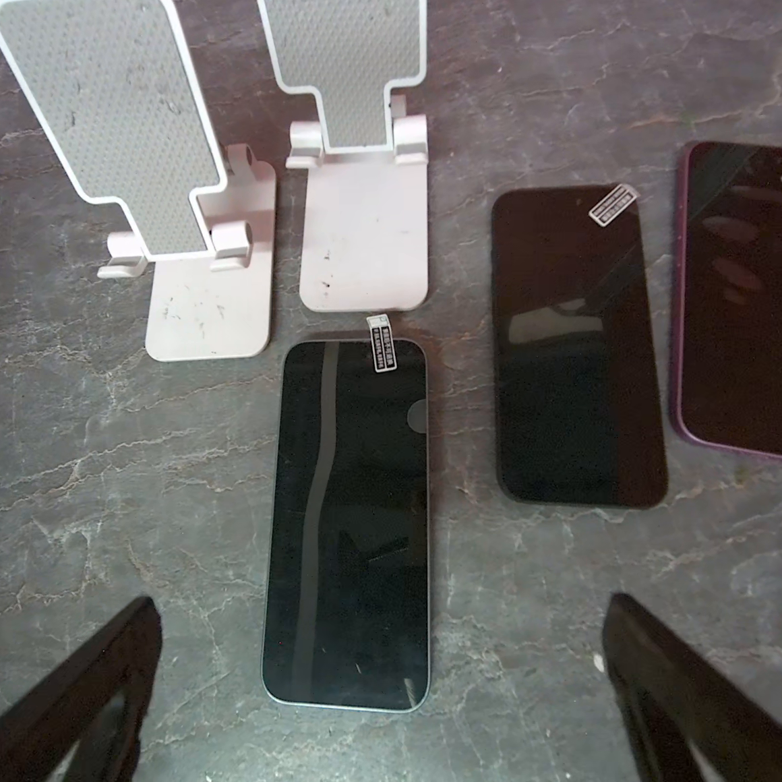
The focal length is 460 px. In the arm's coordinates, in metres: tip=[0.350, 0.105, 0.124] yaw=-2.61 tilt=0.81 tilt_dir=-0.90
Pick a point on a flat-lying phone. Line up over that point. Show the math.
Flat-lying phone: at (347, 520)
Spot straight below the gripper: (403, 577)
Offset right in the picture ≈ -0.024 m
Offset up in the picture ≈ 0.022 m
Picture right, in the arm's axes = (cos(yaw), sin(yaw)) = (cos(-2.61), sin(-2.61)) = (-0.862, -0.507)
Picture up, in the arm's axes = (-sin(yaw), cos(yaw)) = (0.507, -0.862)
Move = offset right × picture right + offset up × picture up = -0.024 × (-0.862, -0.507) + 0.022 × (0.507, -0.862) = (0.032, -0.007) m
New position = tip + move = (0.350, 0.105) + (0.032, -0.007) = (0.382, 0.098) m
Distance to move = √(0.032² + (-0.007)²) = 0.033 m
Lined up already (within 0.02 m)? 0.033 ≥ 0.02, so no
